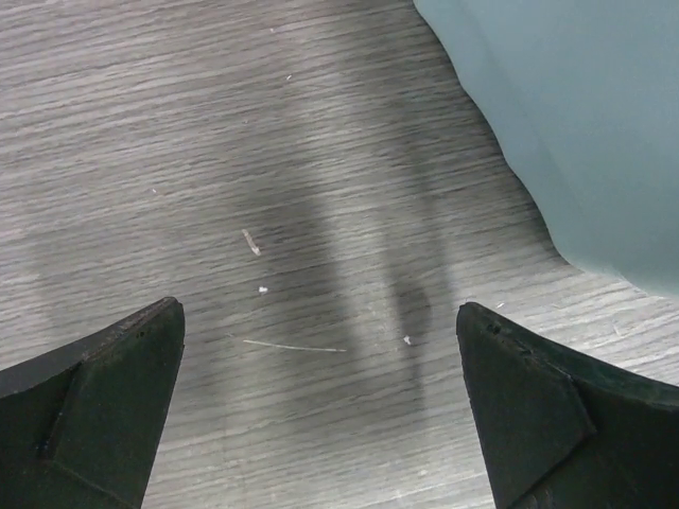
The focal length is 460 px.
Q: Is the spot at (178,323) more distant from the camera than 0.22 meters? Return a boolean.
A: false
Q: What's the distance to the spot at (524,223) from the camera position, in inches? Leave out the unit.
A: 6.8
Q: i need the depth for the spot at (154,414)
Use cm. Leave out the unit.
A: 12.1
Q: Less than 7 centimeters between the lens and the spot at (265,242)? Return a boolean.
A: false
